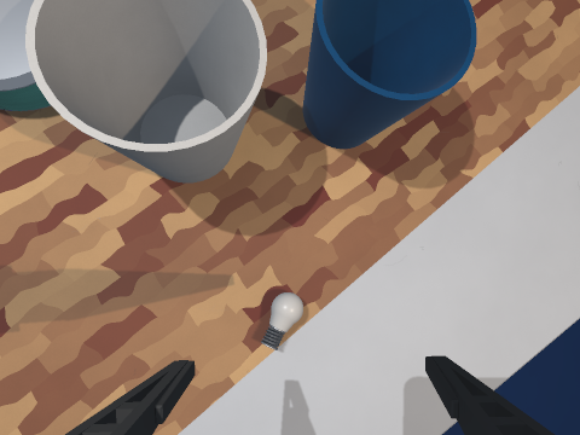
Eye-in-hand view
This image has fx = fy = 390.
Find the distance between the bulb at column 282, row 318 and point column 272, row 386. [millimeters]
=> About 47 mm apart.
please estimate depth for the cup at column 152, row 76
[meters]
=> I'd say 0.238 m.
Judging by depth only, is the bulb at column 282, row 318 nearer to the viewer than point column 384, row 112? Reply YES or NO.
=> NO
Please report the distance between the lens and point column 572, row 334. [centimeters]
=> Somewhere near 116.4 cm.
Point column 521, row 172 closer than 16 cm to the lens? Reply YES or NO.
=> NO
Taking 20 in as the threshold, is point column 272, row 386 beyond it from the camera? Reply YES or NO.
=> NO
